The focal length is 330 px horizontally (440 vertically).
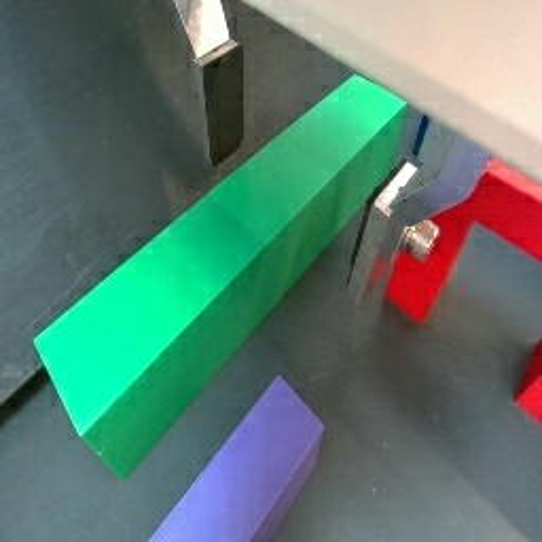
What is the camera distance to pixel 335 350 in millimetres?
153

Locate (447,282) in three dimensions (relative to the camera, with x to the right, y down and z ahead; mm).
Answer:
(95, 4, 170)

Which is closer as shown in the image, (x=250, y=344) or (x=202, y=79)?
(x=202, y=79)

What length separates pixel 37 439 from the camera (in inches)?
5.29

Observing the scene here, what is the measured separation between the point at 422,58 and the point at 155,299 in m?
0.100

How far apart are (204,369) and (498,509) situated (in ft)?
0.382

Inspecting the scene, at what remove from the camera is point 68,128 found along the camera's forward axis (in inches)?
5.78

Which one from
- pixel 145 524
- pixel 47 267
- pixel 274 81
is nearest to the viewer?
pixel 145 524

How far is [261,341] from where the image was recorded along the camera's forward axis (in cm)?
15.5

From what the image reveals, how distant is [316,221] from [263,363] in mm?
57

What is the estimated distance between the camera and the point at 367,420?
0.136 m

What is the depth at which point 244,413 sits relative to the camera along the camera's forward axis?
139 mm

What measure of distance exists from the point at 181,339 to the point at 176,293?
1.4 cm

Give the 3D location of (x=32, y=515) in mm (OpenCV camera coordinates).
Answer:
(-85, 67, 121)

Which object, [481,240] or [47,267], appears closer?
[47,267]

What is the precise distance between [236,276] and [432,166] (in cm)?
7.2

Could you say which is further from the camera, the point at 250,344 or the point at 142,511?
the point at 250,344

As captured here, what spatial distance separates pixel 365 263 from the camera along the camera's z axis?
0.128m

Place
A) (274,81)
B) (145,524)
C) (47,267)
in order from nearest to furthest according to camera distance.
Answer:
1. (145,524)
2. (47,267)
3. (274,81)

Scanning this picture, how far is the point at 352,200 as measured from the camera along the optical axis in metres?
0.186

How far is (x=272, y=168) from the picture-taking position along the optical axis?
16.0cm

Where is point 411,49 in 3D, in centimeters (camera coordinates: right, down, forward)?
(2.7, -3.1, 6.1)

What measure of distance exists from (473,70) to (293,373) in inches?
4.37
